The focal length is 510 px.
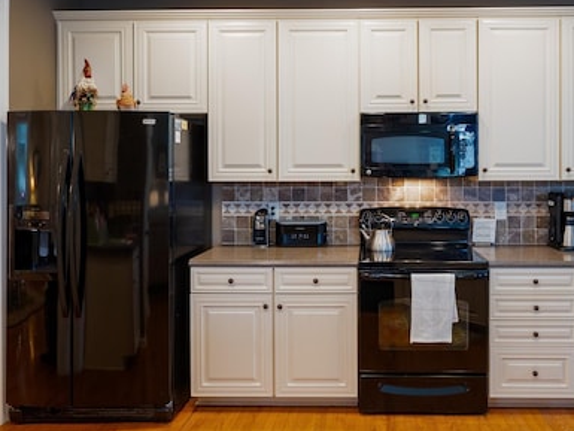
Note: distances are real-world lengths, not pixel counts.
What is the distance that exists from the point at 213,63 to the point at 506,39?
69.4 inches

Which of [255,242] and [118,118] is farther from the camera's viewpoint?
[255,242]

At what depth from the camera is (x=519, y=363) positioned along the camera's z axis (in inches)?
110

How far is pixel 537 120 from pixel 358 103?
42.3 inches

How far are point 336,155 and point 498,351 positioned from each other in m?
1.45

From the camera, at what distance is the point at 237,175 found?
3.17m

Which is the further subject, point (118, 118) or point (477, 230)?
point (477, 230)

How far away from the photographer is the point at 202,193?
3269 millimetres

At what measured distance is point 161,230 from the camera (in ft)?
9.16

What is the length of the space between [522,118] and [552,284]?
38.3 inches

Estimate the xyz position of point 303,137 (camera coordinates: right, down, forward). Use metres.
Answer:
(0.10, -0.47, 3.08)

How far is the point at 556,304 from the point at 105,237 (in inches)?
96.0

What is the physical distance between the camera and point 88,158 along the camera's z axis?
2.73 m

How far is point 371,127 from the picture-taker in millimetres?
2966

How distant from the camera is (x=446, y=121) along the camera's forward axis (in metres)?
2.90

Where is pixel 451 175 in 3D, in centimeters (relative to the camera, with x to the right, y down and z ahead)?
(97, -24, 294)

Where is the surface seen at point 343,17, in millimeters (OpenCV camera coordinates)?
(340, -1189, 2972)

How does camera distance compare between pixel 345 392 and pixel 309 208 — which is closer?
pixel 345 392

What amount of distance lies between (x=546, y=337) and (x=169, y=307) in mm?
2058

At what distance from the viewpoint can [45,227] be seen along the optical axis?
110 inches

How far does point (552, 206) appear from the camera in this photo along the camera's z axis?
3072mm
